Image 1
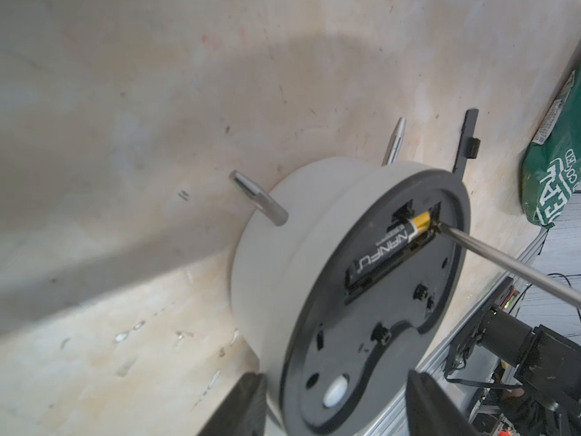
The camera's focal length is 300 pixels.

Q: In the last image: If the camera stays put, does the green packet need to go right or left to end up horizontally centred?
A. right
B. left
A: B
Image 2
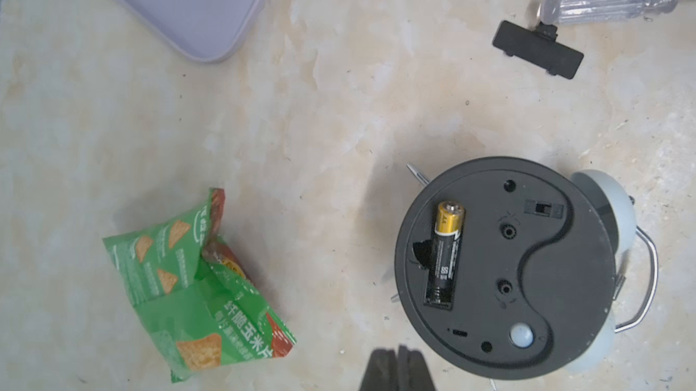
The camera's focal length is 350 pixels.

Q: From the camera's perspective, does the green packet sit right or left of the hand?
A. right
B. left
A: B
